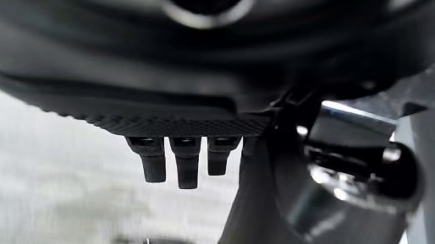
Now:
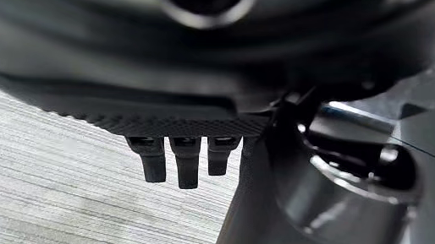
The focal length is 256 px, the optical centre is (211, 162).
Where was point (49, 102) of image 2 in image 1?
on the gripper
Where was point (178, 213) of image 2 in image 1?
hidden
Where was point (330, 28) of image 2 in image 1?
on the gripper
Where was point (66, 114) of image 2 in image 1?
on the gripper
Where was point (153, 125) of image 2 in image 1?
on the gripper
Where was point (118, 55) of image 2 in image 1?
on the gripper
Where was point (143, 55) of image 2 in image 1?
on the gripper
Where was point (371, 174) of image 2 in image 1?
on the gripper
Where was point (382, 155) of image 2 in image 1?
on the gripper
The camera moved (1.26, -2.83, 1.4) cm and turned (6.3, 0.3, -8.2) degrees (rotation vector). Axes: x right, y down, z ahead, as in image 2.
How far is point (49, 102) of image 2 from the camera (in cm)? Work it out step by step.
Same point in image 1: it moves with the camera, so can't triangulate
Estimated depth ≈ 6.5 cm
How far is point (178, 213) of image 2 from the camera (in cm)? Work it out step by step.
Same point in image 1: hidden, so can't triangulate
Estimated depth ≈ 63.1 cm
